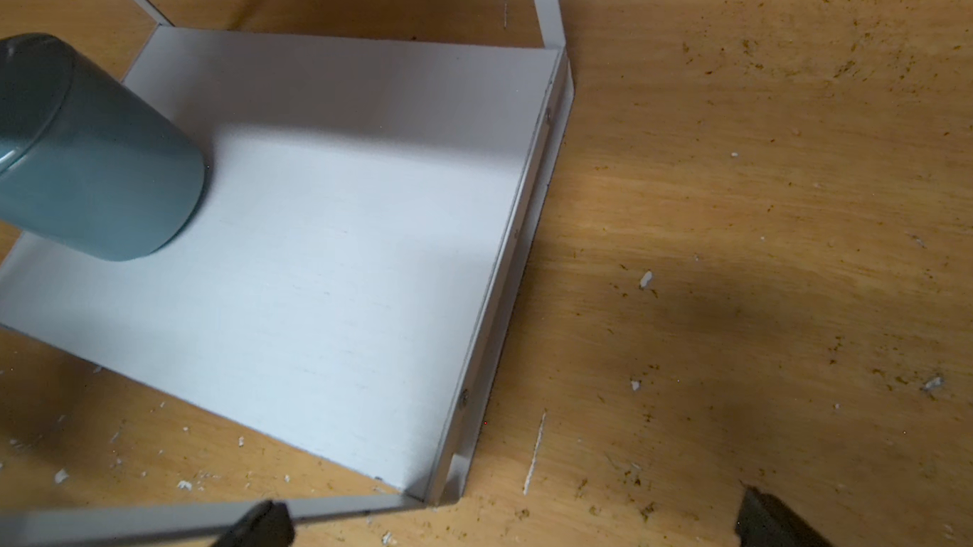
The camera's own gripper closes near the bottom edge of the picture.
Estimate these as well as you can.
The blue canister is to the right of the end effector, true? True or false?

False

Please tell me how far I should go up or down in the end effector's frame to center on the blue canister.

41mm up

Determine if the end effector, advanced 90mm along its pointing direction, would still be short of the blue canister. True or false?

True

